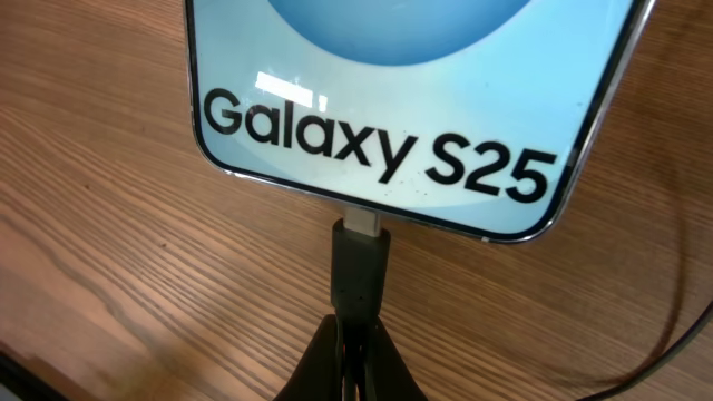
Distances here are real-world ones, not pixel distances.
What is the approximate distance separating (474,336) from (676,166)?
0.534 feet

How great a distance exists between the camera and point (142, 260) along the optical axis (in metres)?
0.317

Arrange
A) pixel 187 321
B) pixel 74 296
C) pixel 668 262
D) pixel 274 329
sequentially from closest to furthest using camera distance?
pixel 668 262, pixel 274 329, pixel 187 321, pixel 74 296

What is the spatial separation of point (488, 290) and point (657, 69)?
172 mm

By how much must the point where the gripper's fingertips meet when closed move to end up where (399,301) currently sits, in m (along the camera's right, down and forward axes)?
(0.033, 0.038, 0.162)

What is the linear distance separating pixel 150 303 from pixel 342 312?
0.291m

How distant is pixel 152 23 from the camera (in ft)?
1.065

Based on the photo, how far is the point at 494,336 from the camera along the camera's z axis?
0.240 metres

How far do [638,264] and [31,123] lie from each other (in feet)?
1.732

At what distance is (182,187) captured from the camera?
30.8cm

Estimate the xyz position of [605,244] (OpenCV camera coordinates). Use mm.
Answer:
(159, 28, 225)

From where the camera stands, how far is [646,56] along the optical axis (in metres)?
0.223

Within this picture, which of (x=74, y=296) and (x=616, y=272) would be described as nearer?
(x=616, y=272)

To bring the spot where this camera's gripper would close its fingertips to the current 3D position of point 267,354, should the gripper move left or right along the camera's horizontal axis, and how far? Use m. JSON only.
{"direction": "left", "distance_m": 0.066}

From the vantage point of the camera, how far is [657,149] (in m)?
0.219

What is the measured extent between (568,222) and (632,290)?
0.178 feet

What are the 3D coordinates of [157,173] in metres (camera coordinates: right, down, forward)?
(-0.171, -0.023, 0.315)

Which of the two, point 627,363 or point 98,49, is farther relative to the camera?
point 98,49

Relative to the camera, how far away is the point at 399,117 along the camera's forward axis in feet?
0.188

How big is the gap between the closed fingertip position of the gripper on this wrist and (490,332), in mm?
181

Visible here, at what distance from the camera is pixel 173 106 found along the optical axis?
31.5 centimetres

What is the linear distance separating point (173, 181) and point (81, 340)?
0.577ft

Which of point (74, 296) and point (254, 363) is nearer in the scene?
point (254, 363)

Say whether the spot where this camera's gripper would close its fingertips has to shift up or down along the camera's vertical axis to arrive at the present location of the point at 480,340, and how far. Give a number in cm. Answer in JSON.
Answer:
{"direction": "down", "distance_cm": 6.0}

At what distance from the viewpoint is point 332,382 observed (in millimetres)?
63

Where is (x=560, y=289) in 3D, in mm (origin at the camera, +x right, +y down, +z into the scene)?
(134, 58, 231)

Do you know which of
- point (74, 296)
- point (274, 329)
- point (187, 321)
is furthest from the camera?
point (74, 296)
